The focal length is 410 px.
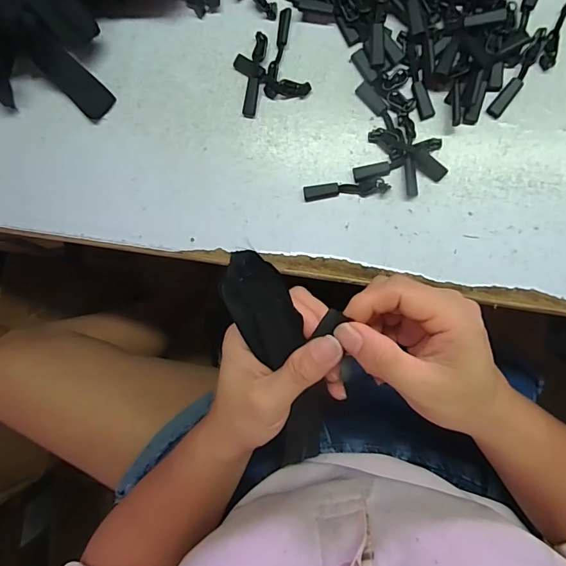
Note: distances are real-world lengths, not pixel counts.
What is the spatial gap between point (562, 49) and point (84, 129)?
329 mm

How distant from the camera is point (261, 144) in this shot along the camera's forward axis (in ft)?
0.952

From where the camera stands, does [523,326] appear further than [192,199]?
Yes

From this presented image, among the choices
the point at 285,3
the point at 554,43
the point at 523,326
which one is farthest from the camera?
the point at 523,326

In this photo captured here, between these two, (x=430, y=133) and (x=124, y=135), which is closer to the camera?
(x=430, y=133)

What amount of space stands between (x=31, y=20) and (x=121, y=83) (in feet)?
0.204

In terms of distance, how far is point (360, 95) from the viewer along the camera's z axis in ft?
0.910

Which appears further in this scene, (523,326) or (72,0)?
(523,326)

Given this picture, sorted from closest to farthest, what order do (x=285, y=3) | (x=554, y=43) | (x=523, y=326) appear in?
(x=554, y=43) → (x=285, y=3) → (x=523, y=326)

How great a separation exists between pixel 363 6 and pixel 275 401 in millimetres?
252

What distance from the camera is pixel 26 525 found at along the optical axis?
946 mm

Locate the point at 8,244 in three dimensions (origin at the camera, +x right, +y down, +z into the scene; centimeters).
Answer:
(-36.0, -5.1, 54.1)

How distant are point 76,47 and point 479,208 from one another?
0.304 metres

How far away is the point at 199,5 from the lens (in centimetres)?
29.3

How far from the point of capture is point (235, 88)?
293 mm

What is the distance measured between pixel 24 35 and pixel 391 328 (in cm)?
30.9

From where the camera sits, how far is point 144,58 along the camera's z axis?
1.002 feet

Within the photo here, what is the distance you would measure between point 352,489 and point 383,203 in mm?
188

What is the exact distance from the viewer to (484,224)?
26.7 centimetres

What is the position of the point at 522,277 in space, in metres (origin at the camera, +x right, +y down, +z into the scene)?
(0.153, -0.003, 0.264)

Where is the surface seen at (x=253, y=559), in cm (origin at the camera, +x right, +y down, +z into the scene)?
(-1.7, 15.7, 23.4)

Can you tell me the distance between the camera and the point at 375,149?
10.98 inches

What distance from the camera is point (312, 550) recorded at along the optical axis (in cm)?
23.8
